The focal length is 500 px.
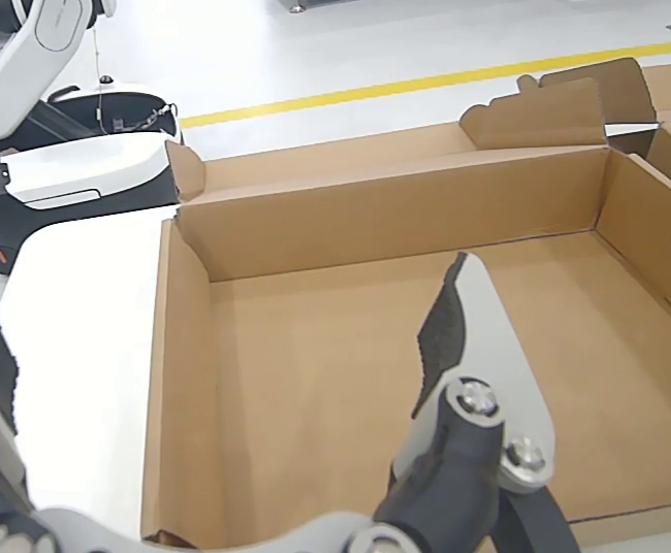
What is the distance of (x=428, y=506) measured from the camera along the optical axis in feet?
0.252

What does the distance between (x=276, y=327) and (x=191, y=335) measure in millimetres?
67

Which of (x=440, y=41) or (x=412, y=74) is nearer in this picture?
(x=412, y=74)

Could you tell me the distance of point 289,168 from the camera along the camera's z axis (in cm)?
56.9

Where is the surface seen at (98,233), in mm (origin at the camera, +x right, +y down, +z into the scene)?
(-220, -39, 431)

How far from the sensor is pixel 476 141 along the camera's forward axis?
585 millimetres

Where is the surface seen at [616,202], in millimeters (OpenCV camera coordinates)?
(190, -52, 391)

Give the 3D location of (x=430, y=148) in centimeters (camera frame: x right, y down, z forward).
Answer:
(10.7, -14.6, 59.6)

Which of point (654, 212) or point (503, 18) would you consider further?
point (503, 18)

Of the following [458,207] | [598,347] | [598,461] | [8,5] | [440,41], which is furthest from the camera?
[440,41]

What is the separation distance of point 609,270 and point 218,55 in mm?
2332

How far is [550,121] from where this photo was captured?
42.8 centimetres

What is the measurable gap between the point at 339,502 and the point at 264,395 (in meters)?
0.074

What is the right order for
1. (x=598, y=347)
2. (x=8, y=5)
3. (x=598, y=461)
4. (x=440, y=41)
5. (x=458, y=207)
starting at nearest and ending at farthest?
(x=598, y=461), (x=598, y=347), (x=458, y=207), (x=8, y=5), (x=440, y=41)

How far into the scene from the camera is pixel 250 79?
212.6 centimetres

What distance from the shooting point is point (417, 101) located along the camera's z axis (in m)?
1.973

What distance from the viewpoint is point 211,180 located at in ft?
1.820

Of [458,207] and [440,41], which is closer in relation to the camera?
[458,207]

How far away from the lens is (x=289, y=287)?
0.377 m

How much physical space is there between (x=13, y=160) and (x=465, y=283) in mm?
1383

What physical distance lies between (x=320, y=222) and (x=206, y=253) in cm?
8.7

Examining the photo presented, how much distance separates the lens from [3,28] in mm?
999

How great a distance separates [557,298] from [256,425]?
0.215m
